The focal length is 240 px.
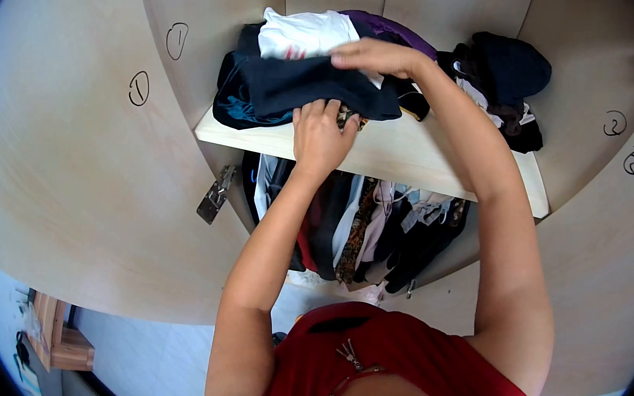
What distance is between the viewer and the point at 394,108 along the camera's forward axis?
41.1 cm

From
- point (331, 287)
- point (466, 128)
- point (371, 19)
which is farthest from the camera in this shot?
point (331, 287)

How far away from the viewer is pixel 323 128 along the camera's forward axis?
0.340 meters

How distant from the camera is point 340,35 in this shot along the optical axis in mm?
412

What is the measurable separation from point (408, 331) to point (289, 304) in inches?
63.10

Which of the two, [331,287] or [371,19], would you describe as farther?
[331,287]

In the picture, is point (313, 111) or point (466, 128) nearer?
point (466, 128)

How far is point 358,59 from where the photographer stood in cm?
31.2

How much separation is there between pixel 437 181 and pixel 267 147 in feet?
0.972

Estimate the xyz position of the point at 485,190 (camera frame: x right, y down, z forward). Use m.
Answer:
(0.227, -0.005, 0.267)

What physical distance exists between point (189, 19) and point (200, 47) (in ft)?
0.208

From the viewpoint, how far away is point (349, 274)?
102.3 cm

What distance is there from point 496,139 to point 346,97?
24.8 centimetres

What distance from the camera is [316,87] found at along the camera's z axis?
363mm

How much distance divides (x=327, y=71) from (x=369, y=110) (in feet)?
0.338

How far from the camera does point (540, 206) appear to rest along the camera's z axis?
1.113 feet

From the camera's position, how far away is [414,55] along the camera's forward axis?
270mm

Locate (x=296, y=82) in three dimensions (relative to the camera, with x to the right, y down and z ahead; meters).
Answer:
(-0.035, -0.186, 0.357)

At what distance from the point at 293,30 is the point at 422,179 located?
0.393m

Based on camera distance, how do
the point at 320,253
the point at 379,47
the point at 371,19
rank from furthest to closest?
the point at 320,253, the point at 371,19, the point at 379,47

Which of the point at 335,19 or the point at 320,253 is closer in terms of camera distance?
the point at 335,19

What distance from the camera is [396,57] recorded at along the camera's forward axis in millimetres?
281

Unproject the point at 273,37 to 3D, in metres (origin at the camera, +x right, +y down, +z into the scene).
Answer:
(-0.092, -0.329, 0.411)
